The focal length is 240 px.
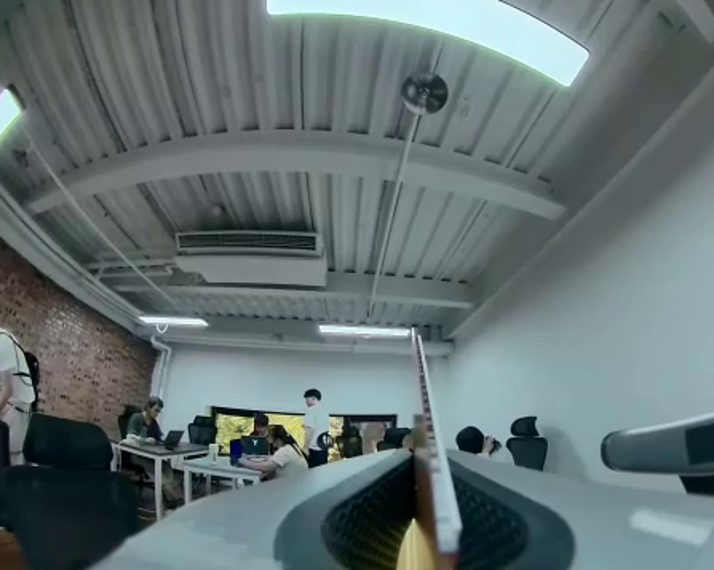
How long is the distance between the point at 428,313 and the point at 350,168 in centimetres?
281.9

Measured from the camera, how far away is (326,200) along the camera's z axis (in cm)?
209.9

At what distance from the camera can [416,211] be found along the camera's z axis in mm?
2092

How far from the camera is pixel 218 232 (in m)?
2.13

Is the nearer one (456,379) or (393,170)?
(393,170)

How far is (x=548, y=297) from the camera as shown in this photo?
1658 mm

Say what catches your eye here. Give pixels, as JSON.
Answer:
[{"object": "card stand", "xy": [427, 407]}]

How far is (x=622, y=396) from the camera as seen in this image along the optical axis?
2.659ft

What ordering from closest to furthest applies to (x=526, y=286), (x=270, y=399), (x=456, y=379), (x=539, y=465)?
(x=539, y=465) < (x=526, y=286) < (x=456, y=379) < (x=270, y=399)

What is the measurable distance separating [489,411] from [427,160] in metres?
2.66

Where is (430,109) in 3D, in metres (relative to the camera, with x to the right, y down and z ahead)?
(0.264, -0.740, 0.890)

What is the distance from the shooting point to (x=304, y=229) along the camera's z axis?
2.39 m

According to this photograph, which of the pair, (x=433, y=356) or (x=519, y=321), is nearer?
(x=519, y=321)

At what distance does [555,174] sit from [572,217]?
40.5cm

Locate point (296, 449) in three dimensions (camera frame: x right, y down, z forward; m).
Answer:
(-0.651, 1.535, 2.014)

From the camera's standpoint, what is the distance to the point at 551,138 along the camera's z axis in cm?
125.1

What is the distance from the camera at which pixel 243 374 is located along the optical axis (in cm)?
408.0

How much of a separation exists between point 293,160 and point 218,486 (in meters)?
4.44
